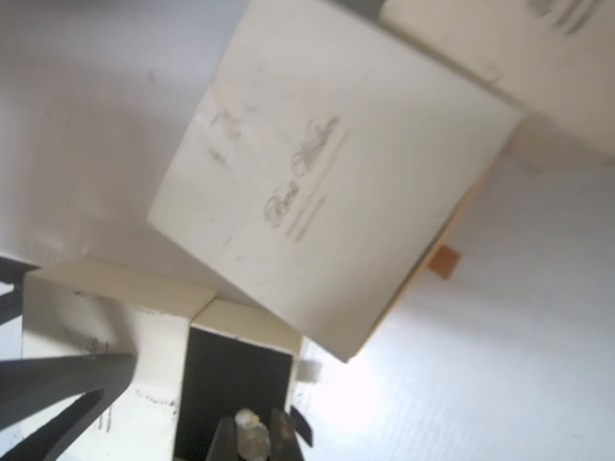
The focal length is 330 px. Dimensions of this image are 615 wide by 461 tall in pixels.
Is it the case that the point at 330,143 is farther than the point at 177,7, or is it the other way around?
the point at 177,7

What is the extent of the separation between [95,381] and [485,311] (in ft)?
0.50

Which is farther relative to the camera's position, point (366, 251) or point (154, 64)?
point (154, 64)

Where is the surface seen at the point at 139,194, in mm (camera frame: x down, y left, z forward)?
(-16, 79, 145)

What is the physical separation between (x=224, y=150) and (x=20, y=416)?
94 mm

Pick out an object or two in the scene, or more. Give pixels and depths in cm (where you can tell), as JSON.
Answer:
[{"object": "black-lined drawer", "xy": [231, 368]}, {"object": "table", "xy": [487, 445], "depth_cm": 15.5}]

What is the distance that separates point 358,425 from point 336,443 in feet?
0.04

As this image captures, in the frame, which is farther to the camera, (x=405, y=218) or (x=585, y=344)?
(x=585, y=344)

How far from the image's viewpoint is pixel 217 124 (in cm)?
11.2

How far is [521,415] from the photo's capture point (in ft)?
0.50

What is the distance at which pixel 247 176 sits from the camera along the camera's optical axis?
114 mm

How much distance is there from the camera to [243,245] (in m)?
0.12

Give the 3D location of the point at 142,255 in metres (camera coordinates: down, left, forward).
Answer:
(0.011, 0.079, 0.149)

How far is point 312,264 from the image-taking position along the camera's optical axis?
116 mm

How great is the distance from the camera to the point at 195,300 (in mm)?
138

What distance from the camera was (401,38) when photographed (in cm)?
10.9

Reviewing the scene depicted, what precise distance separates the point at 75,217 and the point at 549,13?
188 millimetres

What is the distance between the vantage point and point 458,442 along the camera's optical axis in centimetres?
15.5
